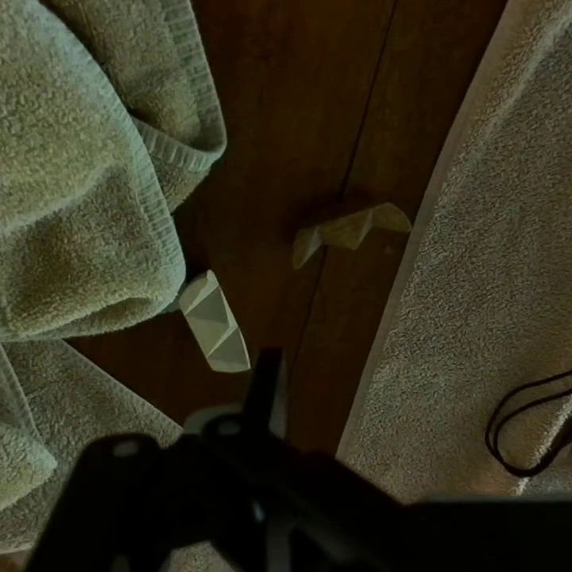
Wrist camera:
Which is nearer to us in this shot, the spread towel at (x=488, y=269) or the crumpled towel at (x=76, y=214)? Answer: The crumpled towel.
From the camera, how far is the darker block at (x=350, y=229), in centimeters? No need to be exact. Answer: 35 centimeters.
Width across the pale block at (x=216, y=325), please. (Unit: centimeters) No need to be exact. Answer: 3 centimeters.
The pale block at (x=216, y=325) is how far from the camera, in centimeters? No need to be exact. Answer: 36 centimeters.
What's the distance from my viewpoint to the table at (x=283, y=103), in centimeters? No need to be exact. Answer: 33 centimeters.
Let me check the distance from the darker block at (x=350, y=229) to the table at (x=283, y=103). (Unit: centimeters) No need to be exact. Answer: 8 centimeters.
